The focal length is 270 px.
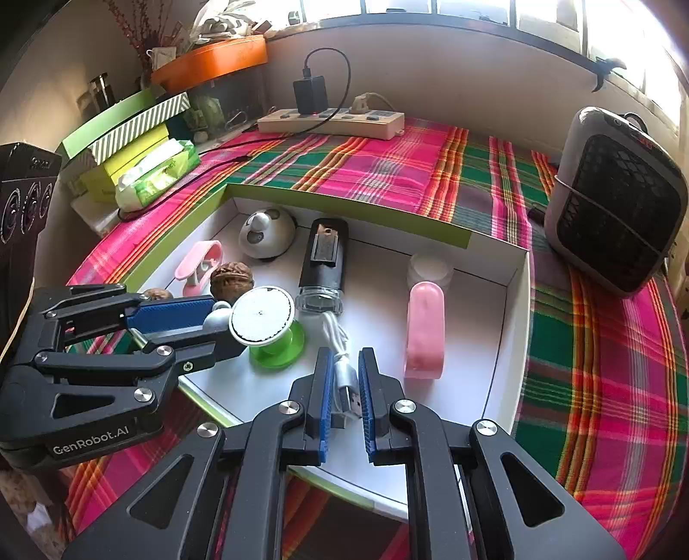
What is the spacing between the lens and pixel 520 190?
23.5 cm

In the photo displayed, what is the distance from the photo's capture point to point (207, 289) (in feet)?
0.587

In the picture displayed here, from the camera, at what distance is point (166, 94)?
0.365 m

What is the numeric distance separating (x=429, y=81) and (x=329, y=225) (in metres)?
0.407

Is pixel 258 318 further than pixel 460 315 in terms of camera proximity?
No

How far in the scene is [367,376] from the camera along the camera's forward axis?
0.097m

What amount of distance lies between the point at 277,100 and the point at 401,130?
1.173ft

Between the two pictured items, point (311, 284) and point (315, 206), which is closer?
point (311, 284)

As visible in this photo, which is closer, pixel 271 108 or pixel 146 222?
pixel 146 222

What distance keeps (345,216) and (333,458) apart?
148mm

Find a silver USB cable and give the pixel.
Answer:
(345,371)

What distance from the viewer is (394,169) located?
0.264 m

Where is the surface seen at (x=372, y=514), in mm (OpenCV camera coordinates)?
(14, 103, 88)

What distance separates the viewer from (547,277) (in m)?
0.159

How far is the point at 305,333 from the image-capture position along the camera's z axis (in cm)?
15.0

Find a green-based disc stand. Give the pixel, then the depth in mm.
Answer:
(263, 321), 119 mm

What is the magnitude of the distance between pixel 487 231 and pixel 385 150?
18.0 cm

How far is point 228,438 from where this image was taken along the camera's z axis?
66mm

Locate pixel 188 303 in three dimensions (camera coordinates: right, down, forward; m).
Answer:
(-0.090, 0.009, 0.136)

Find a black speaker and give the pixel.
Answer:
(26, 190)
